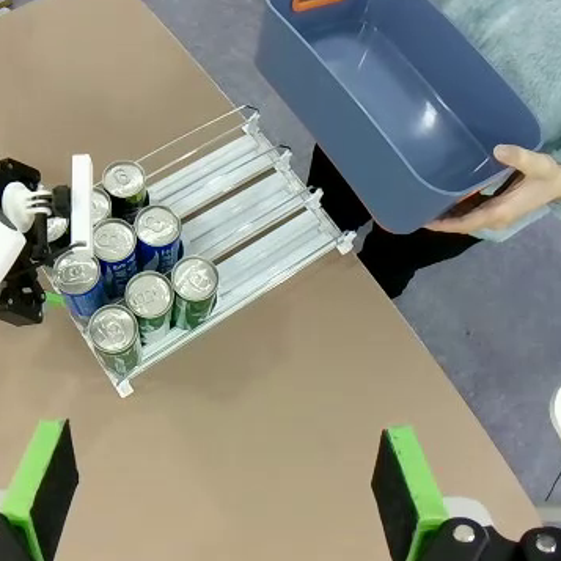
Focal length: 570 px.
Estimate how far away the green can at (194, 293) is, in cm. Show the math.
Physical size ≈ 4.3 cm
Edge pixels: (175, 293), (216, 293)
Size in the image = 216 - 175 = 41 px
Distance = focal length * physical size / size in the image = 570 * 4.3 / 41 = 59.8 cm
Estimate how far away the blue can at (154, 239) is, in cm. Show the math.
Physical size ≈ 4.7 cm
Edge pixels: (137, 239), (179, 239)
Size in the image = 179 - 137 = 42 px
Distance = focal length * physical size / size in the image = 570 * 4.7 / 42 = 63.8 cm
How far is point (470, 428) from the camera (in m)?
0.71
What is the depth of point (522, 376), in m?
1.74
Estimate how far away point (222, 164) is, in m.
0.81
